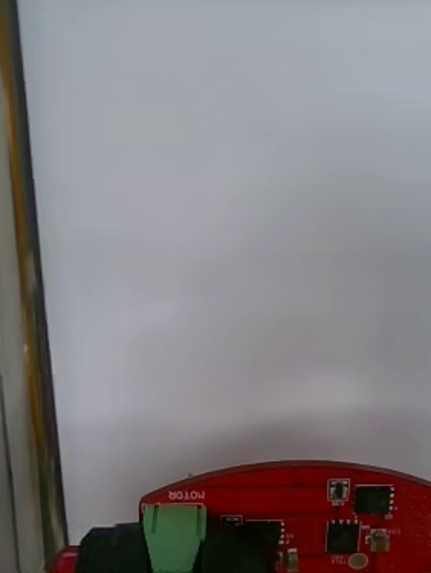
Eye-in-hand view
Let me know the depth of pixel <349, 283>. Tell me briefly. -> Looks like 0.134 metres.
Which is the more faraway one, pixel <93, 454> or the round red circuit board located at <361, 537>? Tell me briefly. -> Pixel <93, 454>, I'd say.
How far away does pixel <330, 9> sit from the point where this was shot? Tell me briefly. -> Estimated at 0.120 metres.
